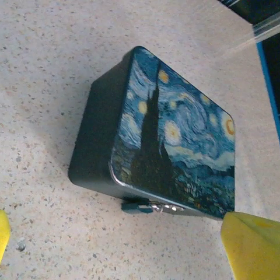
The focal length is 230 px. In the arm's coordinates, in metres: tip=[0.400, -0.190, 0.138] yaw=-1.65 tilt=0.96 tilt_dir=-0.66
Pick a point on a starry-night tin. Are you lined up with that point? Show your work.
Starry-night tin: pixel (175, 134)
Going straight down, the gripper lands at: (23, 213)
Gap right in the picture ≈ 0.108 m
Gap up in the picture ≈ 0.071 m
Picture right, in the arm's axes = (cos(yaw), sin(yaw)) = (cos(-1.65), sin(-1.65)) = (-0.079, -0.997)
Picture up, in the arm's axes = (-sin(yaw), cos(yaw)) = (0.997, -0.079)
Move = gap right * picture right + gap up * picture up = 0.108 * (-0.079, -0.997) + 0.071 * (0.997, -0.079) = (0.062, -0.113) m
New position = tip + move = (0.400, -0.190) + (0.062, -0.113) = (0.462, -0.303) m
Distance to move = sqrt(0.062^2 + (-0.113)^2) = 0.129 m
Lined up (within 0.02 m)? 0.129 >= 0.02, so no
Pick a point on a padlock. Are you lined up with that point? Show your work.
Padlock: pixel (149, 206)
Going straight down, the gripper lands at: (23, 213)
Gap right in the picture ≈ 0.109 m
Gap up in the picture ≈ 0.007 m
Picture right, in the arm's axes = (cos(yaw), sin(yaw)) = (cos(-1.65), sin(-1.65)) = (-0.079, -0.997)
Picture up, in the arm's axes = (-sin(yaw), cos(yaw)) = (0.997, -0.079)
Move = gap right * picture right + gap up * picture up = 0.109 * (-0.079, -0.997) + 0.007 * (0.997, -0.079) = (-0.002, -0.109) m
New position = tip + move = (0.400, -0.190) + (-0.002, -0.109) = (0.398, -0.299) m
Distance to move = sqrt((-0.002)^2 + (-0.109)^2) = 0.109 m
Lined up (within 0.02 m)? 0.109 >= 0.02, so no
